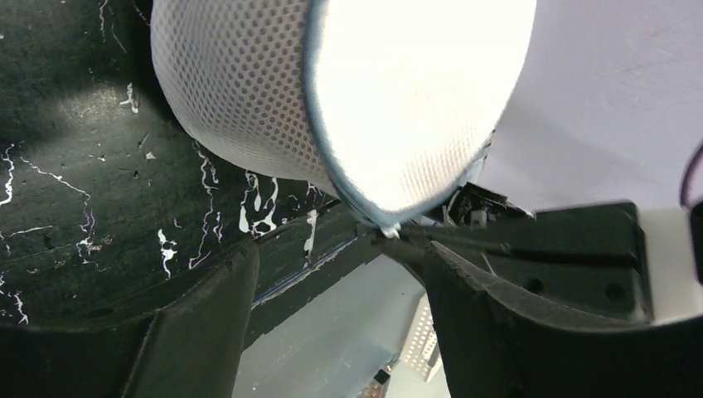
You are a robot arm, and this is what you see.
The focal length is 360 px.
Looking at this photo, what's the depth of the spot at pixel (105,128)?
18.8 centimetres
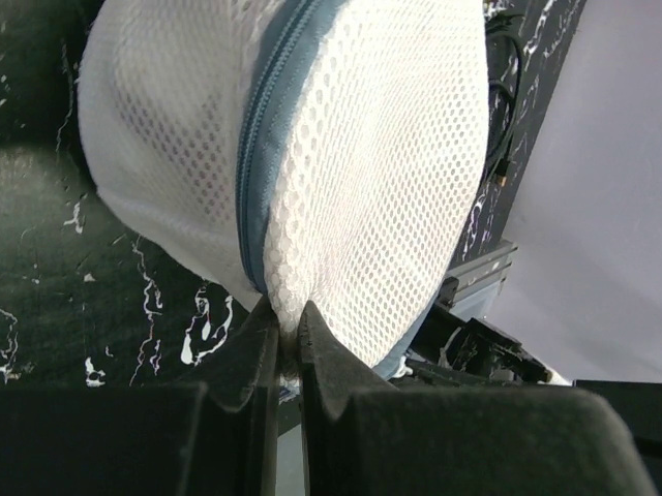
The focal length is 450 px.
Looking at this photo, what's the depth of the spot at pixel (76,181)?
20.3 centimetres
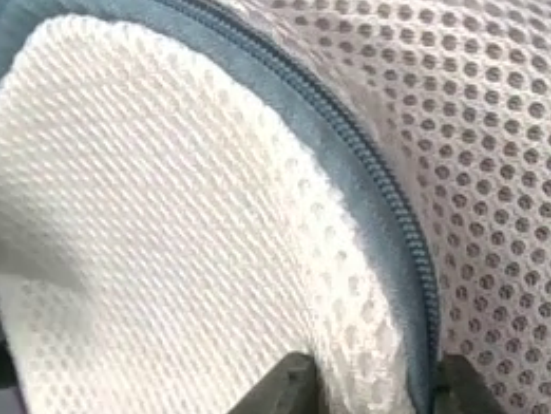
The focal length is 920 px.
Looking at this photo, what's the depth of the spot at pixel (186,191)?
16.2 centimetres
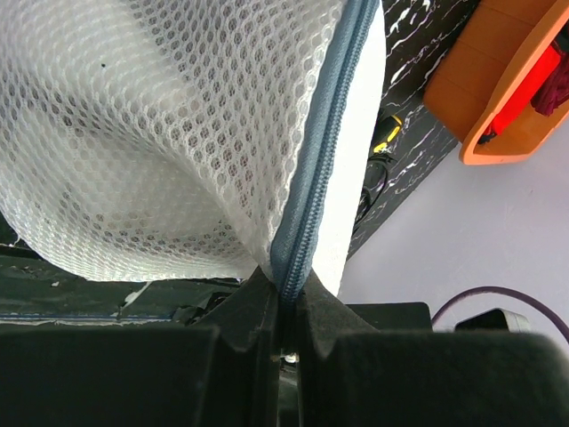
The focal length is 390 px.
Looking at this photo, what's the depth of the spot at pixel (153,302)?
44.6 centimetres
